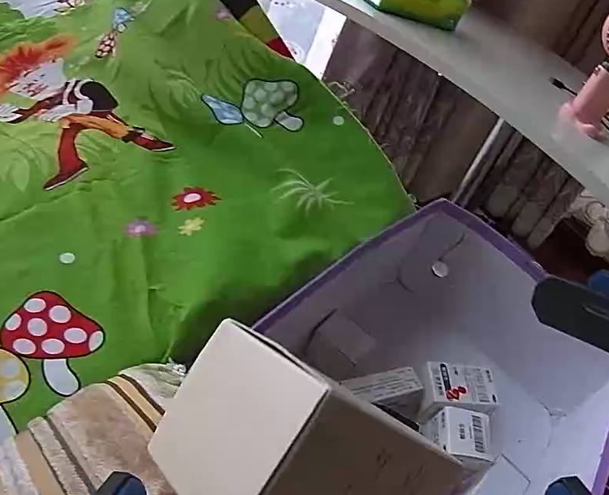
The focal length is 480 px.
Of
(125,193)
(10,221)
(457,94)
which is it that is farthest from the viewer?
(457,94)

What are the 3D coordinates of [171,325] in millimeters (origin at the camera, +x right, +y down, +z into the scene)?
(-77, 43, 265)

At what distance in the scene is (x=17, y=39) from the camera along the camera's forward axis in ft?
1.47

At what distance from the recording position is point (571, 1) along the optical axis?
41.91 inches

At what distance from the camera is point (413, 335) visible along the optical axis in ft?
1.49

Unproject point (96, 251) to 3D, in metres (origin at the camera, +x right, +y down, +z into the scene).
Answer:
(-0.136, -0.002, 0.294)

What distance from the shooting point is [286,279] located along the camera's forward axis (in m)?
0.32

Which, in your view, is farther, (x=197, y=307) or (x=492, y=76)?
(x=492, y=76)

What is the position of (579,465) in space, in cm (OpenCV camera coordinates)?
(22.5, 17.0, 31.3)

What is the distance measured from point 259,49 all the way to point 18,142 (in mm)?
232

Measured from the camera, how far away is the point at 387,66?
3.420 feet

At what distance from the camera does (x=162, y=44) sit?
0.44 metres

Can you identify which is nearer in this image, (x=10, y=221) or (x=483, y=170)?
(x=10, y=221)

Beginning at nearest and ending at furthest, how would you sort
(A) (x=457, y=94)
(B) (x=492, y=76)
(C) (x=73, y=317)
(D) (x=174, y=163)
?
(C) (x=73, y=317), (D) (x=174, y=163), (B) (x=492, y=76), (A) (x=457, y=94)

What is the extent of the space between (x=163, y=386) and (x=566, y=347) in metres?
0.37

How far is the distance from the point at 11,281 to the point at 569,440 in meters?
0.47

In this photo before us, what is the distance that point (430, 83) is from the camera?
3.741 feet

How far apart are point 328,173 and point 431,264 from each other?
0.15m

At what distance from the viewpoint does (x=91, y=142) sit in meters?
0.38

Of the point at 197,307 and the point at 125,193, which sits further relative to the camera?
the point at 125,193

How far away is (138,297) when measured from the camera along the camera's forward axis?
27.6 cm

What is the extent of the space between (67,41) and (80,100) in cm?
11.1

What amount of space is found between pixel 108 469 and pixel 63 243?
0.636 feet
